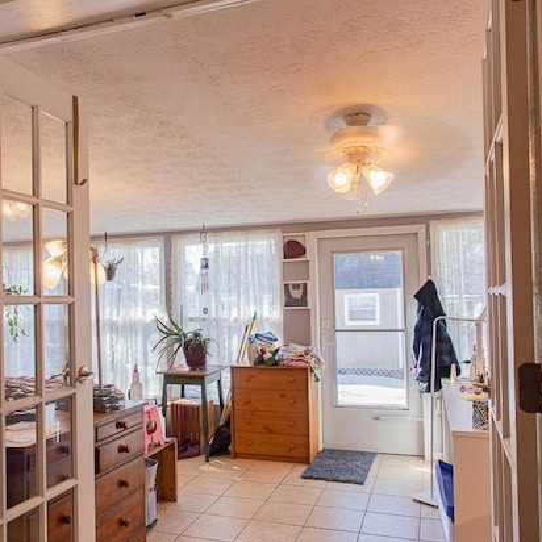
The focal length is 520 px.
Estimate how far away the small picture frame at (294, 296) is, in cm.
493.4
